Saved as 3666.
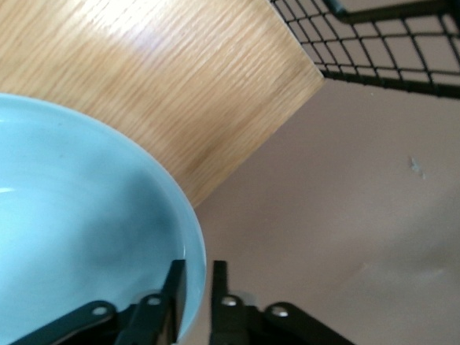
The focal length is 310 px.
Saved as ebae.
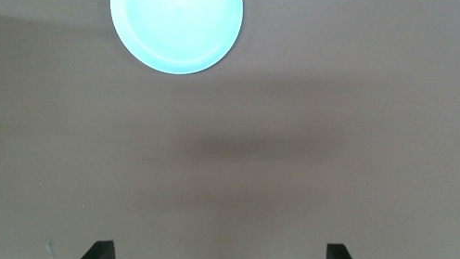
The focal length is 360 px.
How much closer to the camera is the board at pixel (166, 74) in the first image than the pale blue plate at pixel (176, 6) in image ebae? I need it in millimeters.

375

